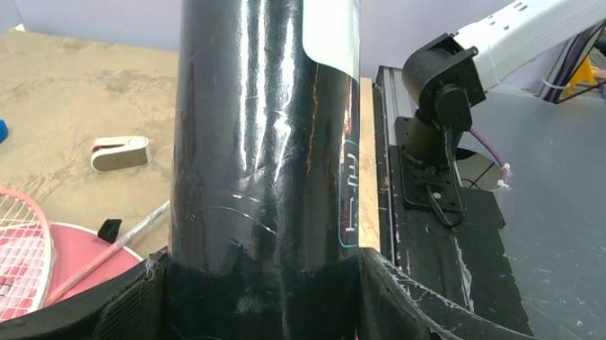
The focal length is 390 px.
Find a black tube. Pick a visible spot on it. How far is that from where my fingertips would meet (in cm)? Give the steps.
Where the fingertips would meet: pixel (272, 257), depth ≈ 14.8 cm
Black tube: pixel (259, 332), depth ≈ 10.2 cm
Ahead = object depth - fingertip depth = 10.2 - 14.8 = -4.6 cm
Right of the fingertips ≈ -0.1 cm
Down from the fingertips ≈ 1.2 cm
Straight-line distance = sqrt(ahead^2 + right^2 + down^2) = sqrt((-4.6)^2 + (-0.1)^2 + 1.2^2) = 4.8 cm
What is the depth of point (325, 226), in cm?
11.0
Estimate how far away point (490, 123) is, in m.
0.600
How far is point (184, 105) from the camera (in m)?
0.115
